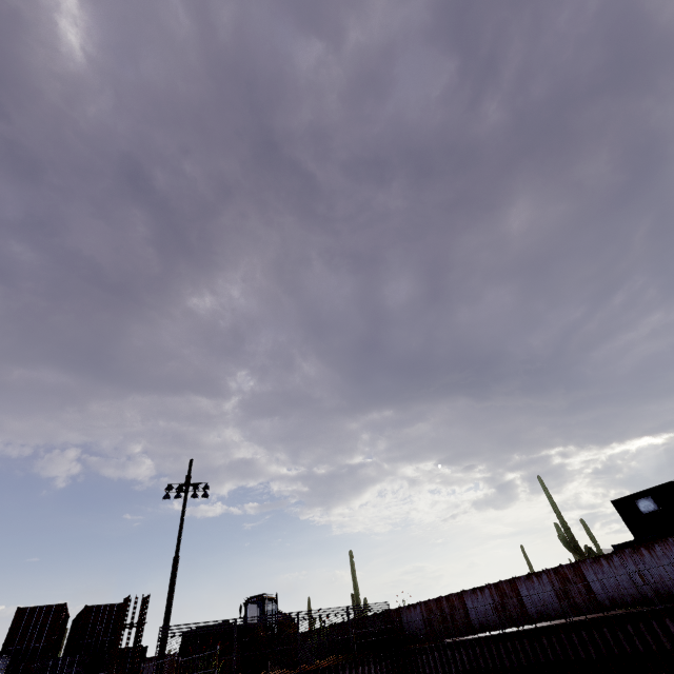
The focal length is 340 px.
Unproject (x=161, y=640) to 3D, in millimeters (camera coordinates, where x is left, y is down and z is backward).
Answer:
(8439, 14622, -16219)

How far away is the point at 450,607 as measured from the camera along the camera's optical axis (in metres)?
23.1

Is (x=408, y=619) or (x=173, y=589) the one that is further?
(x=408, y=619)

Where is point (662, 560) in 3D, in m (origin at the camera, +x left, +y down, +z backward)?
(-15.75, 10.81, -16.28)

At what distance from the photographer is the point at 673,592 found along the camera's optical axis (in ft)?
51.5

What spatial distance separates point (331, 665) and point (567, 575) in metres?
14.6

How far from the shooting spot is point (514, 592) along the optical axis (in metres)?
20.5

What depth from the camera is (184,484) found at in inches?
842

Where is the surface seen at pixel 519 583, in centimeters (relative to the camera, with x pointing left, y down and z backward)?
(-1110, 1500, -2047)

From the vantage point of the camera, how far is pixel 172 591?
18000mm

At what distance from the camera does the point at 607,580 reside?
17.5 m

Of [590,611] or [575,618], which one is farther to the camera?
[575,618]

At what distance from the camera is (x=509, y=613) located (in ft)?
66.8

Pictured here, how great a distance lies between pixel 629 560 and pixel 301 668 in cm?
1851

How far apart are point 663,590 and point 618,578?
67.7 inches

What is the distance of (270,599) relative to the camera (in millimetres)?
24734

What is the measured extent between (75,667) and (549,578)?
2811cm

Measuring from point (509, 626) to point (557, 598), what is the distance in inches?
142

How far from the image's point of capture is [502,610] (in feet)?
67.9

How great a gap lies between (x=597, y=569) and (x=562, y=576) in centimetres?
192
